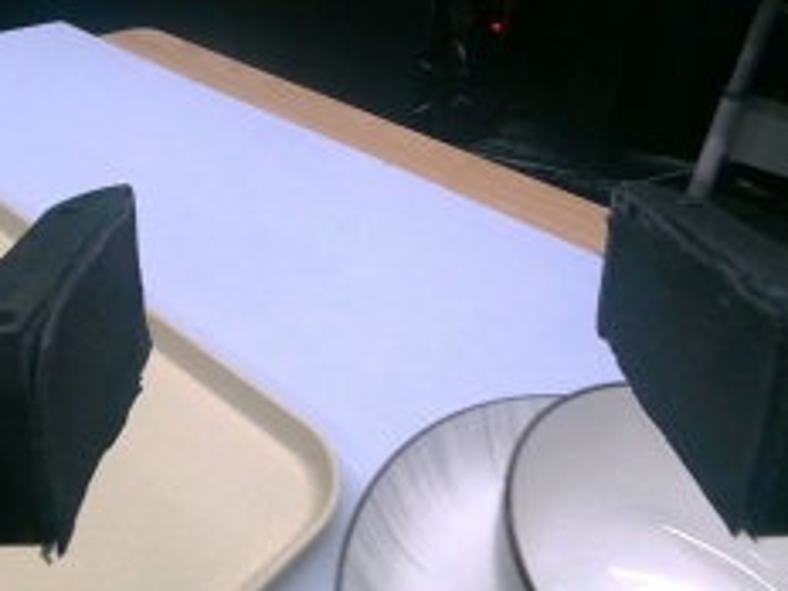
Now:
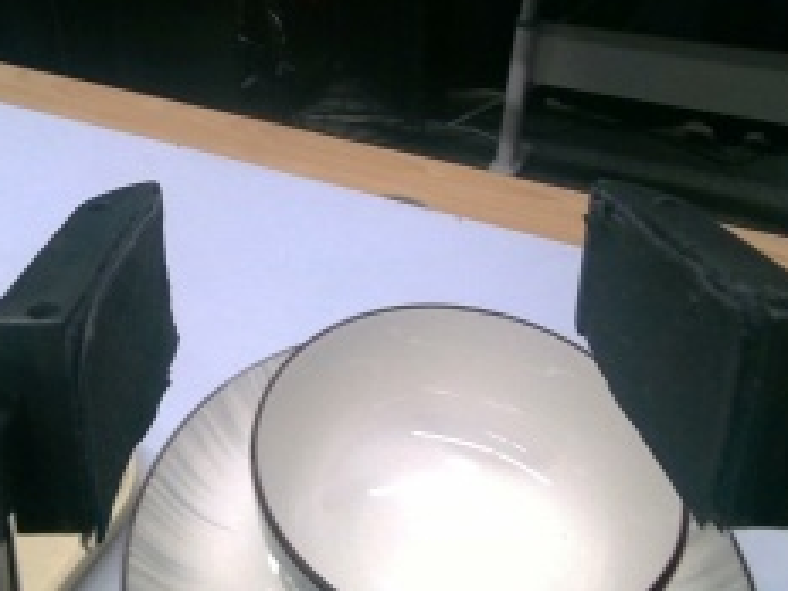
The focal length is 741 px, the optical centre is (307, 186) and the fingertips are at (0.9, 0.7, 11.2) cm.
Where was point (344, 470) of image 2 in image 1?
[584, 542]
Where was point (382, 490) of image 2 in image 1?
[624, 572]
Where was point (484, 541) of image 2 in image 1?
out of view
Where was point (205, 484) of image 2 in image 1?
[411, 519]
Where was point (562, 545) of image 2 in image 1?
out of view
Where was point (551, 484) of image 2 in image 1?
out of view
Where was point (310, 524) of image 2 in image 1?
[548, 582]
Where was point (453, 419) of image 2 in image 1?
[689, 519]
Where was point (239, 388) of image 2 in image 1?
[455, 427]
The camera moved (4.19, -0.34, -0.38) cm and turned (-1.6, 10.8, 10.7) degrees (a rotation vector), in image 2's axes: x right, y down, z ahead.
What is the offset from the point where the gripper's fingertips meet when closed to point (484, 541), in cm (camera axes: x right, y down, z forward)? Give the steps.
Same point in image 1: out of view, so can't triangulate
Depth ~ 23.7 cm
Right of the camera ~ 5.7 cm
Down from the camera ~ 11.5 cm
Offset = (right, down, depth) - fingertips = (5.7, 11.5, 23.7) - (0.9, 0.7, 11.2) = (4.8, 10.8, 12.5) cm
Between the fingers? no
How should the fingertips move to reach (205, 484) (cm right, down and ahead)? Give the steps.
Same point in image 1: (411, 519)
Lens distortion: small
Without the rotation = (411, 519) rotated by (1.6, -10.8, -10.7) degrees = (327, 478)
Parallax in x = 327 - 205 = 122 px
Pixels from centre = 327 - 307 = 20 px
Depth = (focal length * move right - pixels from centre * move ahead) / parallax = (741 * 4.19 - 20 * (-0.38)) / 122 = (3104.79 - (-7.6)) / 122 = 3112.39 / 122 = 25.5 cm
Right of the camera = (x - centre x) * depth / focal length = (205 - 307) * 25.5 / 741 = -3.5 cm
Down from the camera = (y - centre y) * depth / focal length = (484 - 186) * 25.5 / 741 = 10.3 cm
Offset = (right, down, depth) - fingertips = (-3.5, 10.3, 25.5) - (0.9, 0.7, 11.2) = (-4.4, 9.6, 14.3) cm
Between the fingers? no
